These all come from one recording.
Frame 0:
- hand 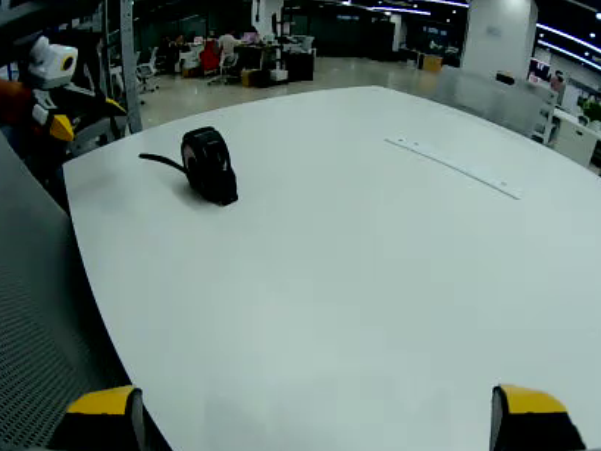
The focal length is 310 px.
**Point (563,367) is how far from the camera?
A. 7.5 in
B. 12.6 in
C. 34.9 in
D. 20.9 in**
A

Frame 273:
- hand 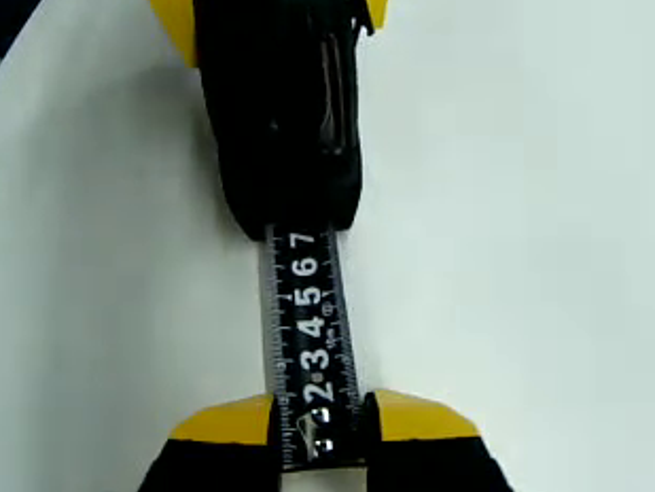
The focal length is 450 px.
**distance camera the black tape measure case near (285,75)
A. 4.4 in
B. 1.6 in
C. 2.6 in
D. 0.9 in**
A

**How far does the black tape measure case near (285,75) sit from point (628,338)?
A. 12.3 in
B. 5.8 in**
B

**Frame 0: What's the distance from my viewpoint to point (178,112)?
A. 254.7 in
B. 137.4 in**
B

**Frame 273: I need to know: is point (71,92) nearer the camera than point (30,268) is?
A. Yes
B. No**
B

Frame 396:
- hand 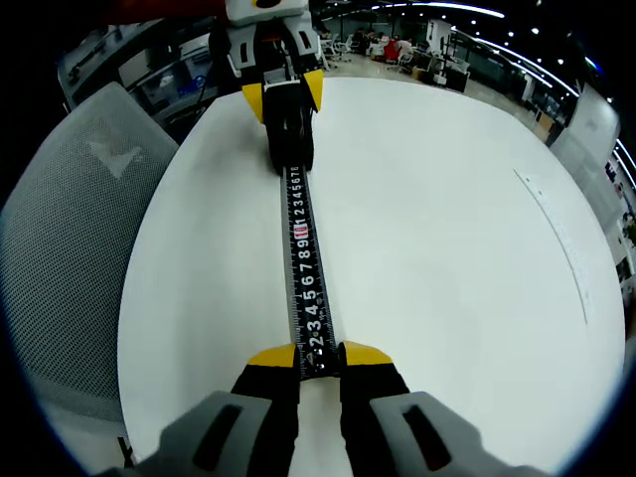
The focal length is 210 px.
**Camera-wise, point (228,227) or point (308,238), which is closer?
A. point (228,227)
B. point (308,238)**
B

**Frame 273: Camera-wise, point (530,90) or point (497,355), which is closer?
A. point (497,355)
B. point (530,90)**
A

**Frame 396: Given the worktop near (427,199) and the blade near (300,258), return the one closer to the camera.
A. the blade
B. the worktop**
A

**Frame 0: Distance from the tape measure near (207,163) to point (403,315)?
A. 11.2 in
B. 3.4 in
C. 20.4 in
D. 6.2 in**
A

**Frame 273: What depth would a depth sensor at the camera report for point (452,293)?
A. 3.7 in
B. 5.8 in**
B

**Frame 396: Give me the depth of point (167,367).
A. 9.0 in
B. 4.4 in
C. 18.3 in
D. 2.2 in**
B

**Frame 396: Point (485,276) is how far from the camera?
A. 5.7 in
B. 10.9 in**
A

